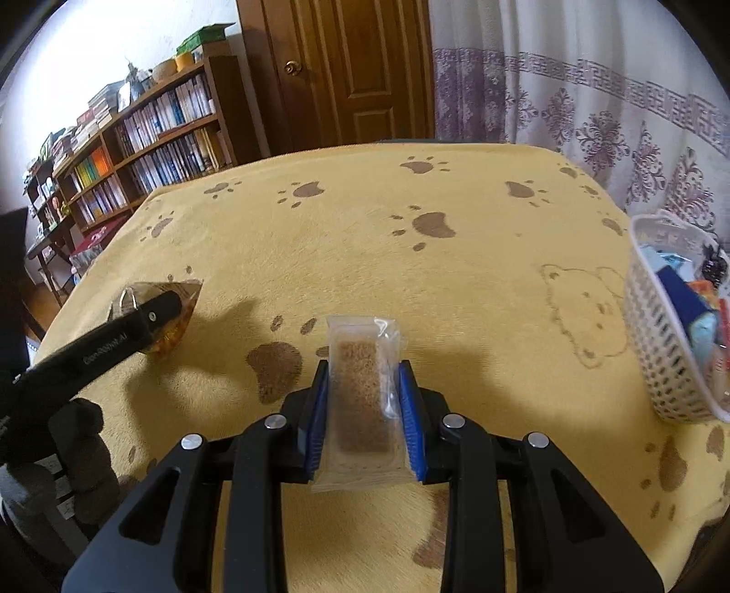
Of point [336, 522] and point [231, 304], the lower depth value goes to point [336, 522].
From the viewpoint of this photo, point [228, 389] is 162 mm away.
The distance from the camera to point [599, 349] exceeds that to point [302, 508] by 30 mm.
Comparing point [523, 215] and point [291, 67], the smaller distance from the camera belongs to point [523, 215].
